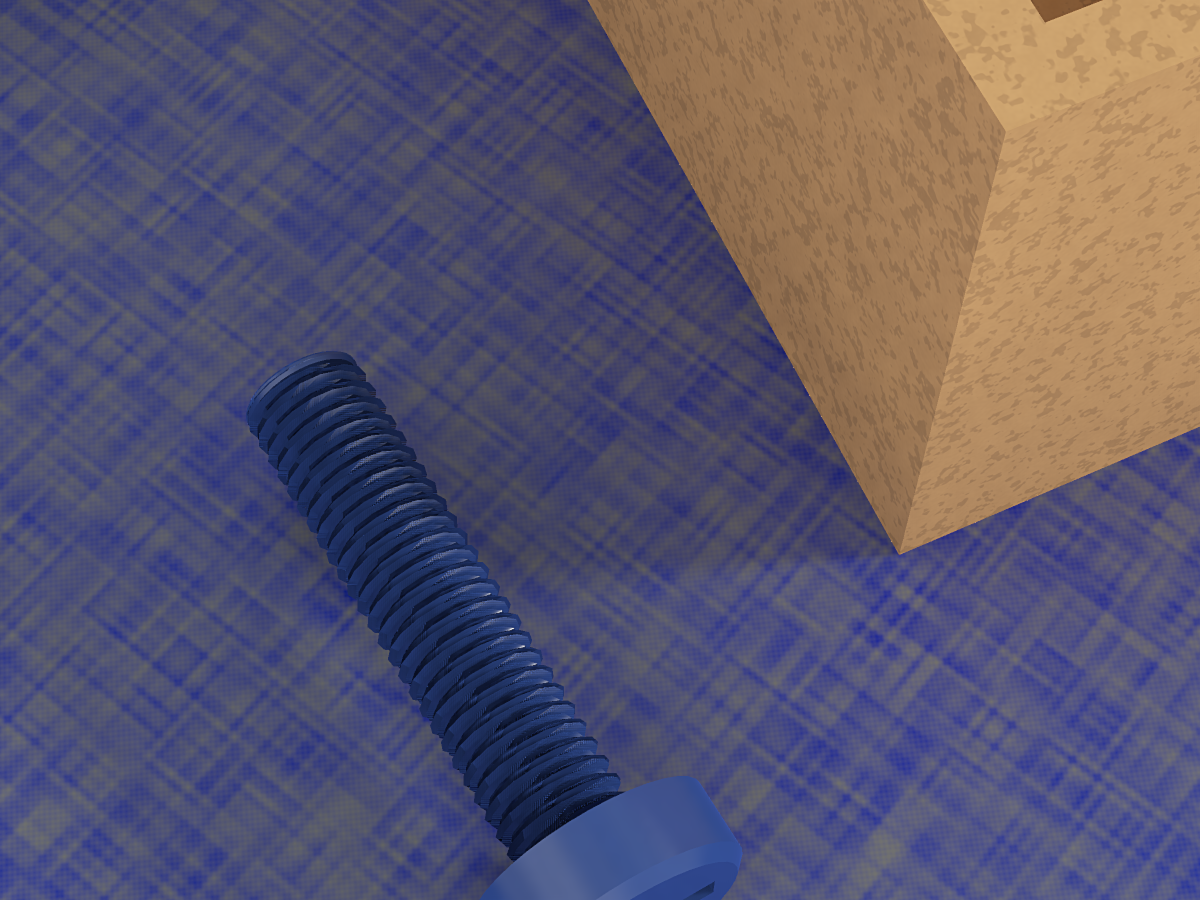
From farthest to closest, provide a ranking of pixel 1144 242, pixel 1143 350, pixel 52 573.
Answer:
pixel 52 573
pixel 1143 350
pixel 1144 242

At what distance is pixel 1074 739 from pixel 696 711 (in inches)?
2.28

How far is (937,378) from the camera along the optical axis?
38.0 centimetres

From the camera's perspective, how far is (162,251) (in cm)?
45.4

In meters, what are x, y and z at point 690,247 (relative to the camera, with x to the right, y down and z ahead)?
(0.015, -0.034, 0.455)

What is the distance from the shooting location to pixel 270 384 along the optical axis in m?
0.412

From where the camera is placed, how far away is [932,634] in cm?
42.3

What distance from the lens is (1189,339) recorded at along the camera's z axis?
40.6cm

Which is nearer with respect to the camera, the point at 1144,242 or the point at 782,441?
the point at 1144,242

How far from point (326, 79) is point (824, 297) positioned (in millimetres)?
106

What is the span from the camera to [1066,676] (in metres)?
0.420

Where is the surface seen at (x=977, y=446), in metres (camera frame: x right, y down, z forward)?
(0.056, -0.001, 0.405)

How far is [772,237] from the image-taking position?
42.8cm

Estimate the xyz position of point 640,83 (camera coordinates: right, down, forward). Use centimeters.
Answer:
(0.7, -6.3, 46.6)

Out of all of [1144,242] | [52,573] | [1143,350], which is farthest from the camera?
[52,573]

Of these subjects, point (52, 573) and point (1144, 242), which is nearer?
point (1144, 242)

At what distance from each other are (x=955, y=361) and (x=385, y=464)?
89 mm

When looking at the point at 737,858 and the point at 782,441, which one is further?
the point at 782,441

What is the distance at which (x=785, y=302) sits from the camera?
1.427ft

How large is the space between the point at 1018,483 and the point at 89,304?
154 millimetres

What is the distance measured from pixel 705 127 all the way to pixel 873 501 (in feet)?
0.217

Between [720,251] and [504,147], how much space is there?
0.042 meters

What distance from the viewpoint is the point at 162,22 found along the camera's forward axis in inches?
18.69
